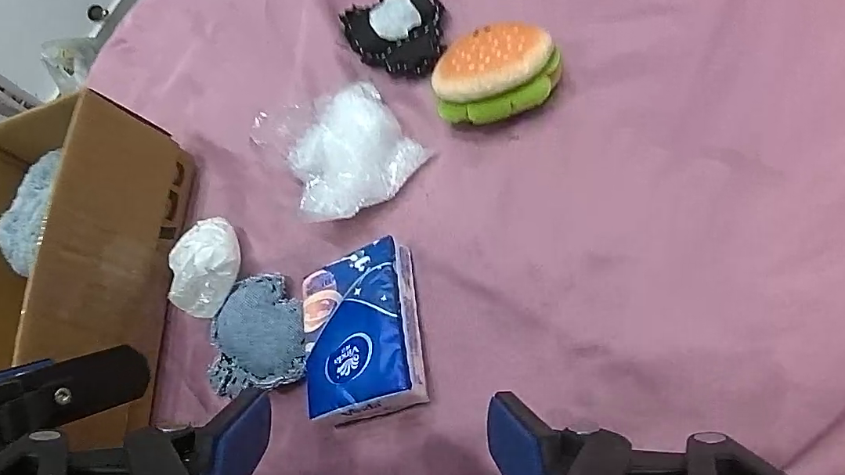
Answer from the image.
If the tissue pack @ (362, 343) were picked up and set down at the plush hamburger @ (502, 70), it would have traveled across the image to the right.
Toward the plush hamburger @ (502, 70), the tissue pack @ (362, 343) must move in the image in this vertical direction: up.
